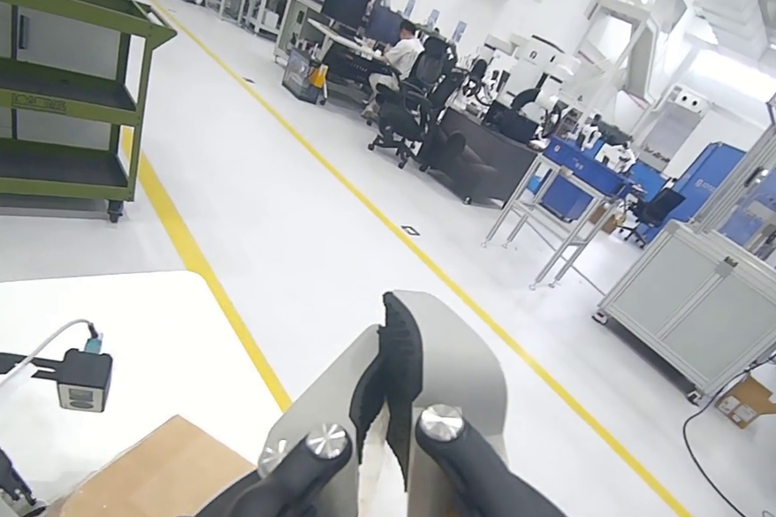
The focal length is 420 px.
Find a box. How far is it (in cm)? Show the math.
Location: (749, 399)
Opposite edges: (731, 419), (768, 389)
Size in pixels = √((768 - 731)² + (419 - 389)²) = 48 px
Actual size ≈ 28.4 cm
Distance = focal length × actual size / size in pixels = 420 × 28.4 / 48 = 248.5 cm
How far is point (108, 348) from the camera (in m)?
0.561
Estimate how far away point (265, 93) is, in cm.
354.9
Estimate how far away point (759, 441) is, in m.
2.521
